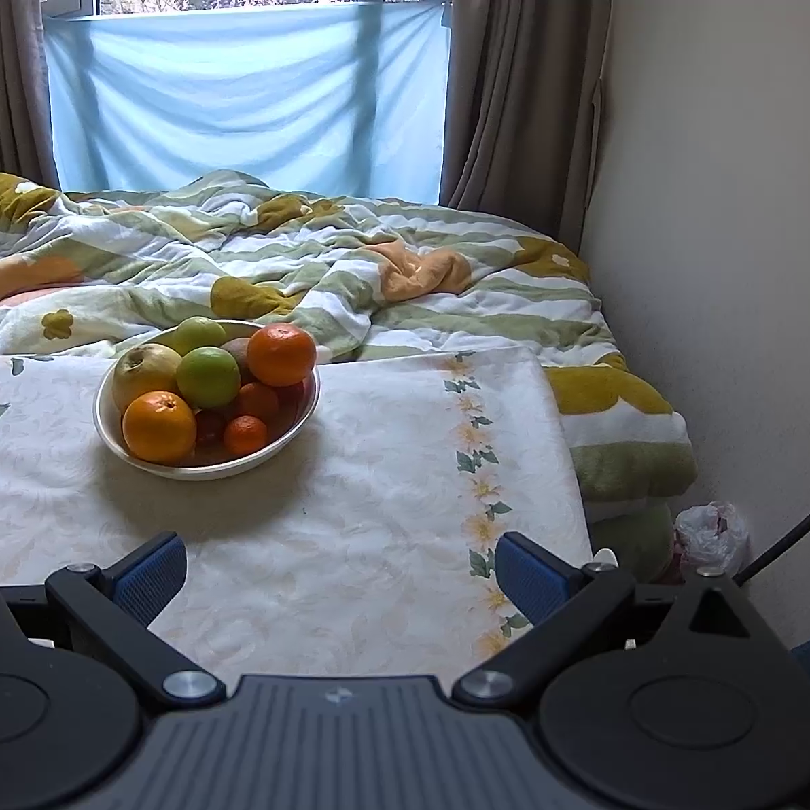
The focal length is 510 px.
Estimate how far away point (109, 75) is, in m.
1.249
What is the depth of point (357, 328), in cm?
83.7
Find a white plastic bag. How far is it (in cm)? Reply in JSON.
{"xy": [712, 535], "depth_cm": 64.9}
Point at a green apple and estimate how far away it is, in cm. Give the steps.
Location: (206, 375)
Edge pixels: (176, 377), (240, 377)
Size in pixels = 240 - 176 = 64 px
True size: about 5.1 cm
Depth = focal length * true size / size in pixels = 510 * 5.1 / 64 = 40.6 cm
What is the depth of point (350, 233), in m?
1.092
